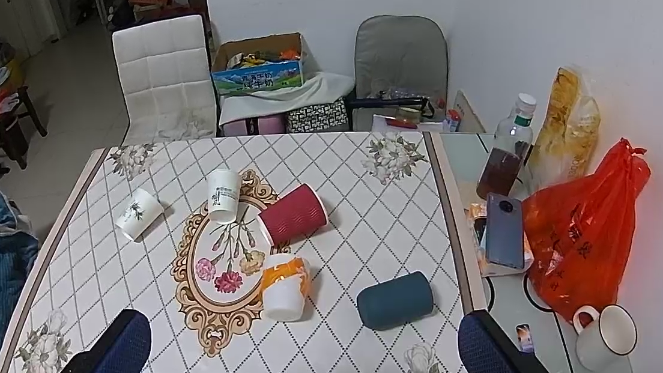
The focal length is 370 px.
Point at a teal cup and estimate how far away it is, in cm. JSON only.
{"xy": [396, 300], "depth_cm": 51.1}
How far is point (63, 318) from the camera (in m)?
0.553
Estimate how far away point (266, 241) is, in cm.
65.9
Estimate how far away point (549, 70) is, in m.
0.680
